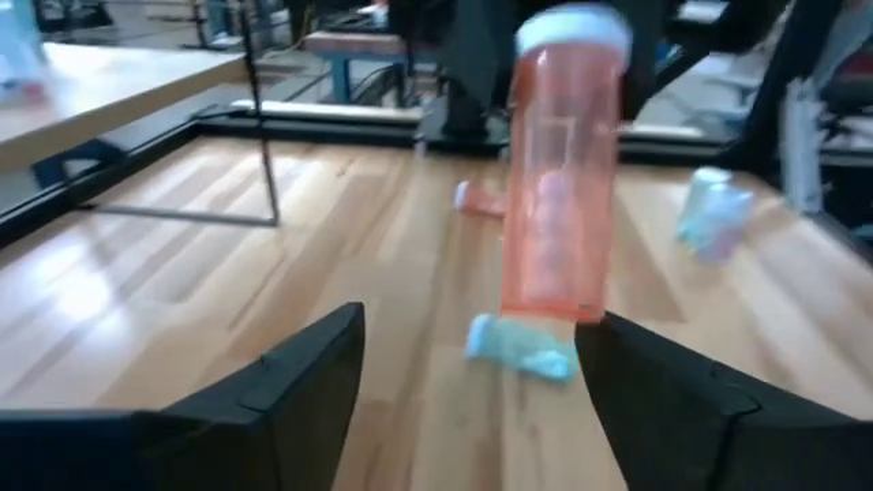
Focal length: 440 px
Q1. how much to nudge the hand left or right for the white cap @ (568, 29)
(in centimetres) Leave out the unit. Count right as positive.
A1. +1.4

